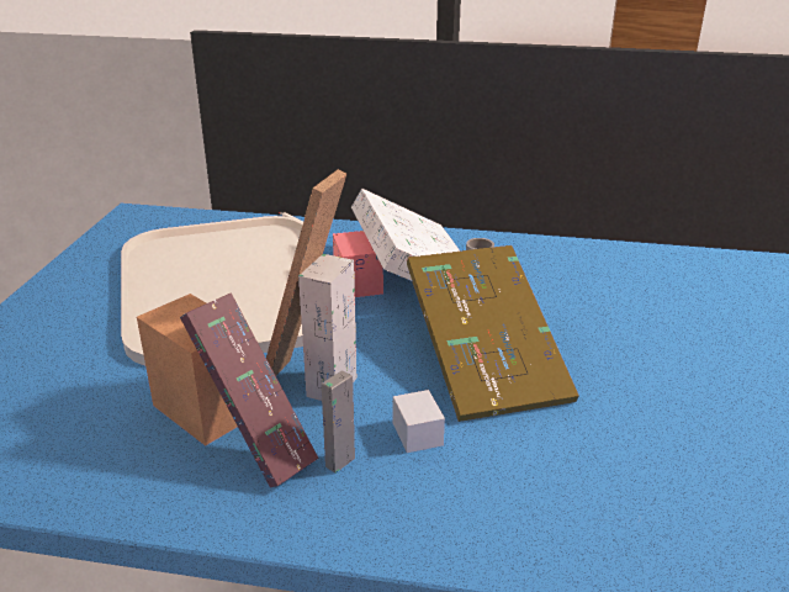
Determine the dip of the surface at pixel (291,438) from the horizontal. 50°.
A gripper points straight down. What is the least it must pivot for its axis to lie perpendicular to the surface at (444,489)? 0°.
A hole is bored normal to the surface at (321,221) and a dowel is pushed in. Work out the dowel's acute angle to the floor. 18°.
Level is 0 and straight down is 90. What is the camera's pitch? 30°.
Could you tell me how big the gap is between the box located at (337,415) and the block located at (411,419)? 4.6cm.
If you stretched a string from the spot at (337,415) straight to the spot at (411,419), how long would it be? 7.5cm.
